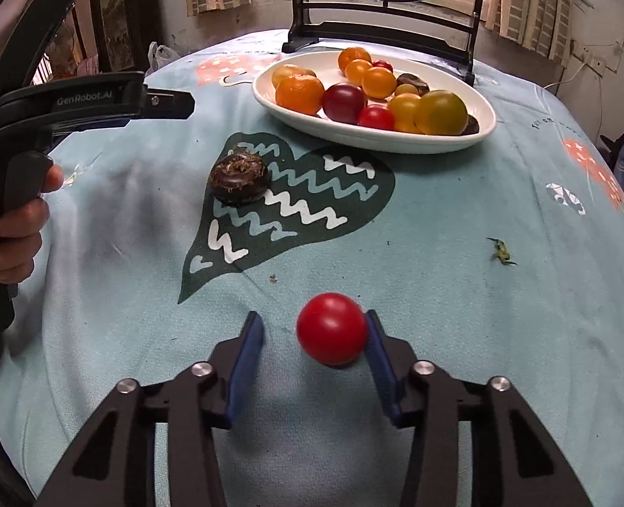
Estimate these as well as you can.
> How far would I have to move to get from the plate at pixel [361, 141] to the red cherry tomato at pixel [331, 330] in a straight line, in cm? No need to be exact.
13cm
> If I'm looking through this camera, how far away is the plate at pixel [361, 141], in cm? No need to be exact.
17cm
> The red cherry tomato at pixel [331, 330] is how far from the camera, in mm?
100mm
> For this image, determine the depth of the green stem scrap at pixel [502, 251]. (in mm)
140mm
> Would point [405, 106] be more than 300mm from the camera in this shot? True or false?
false
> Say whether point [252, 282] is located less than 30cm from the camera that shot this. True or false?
true
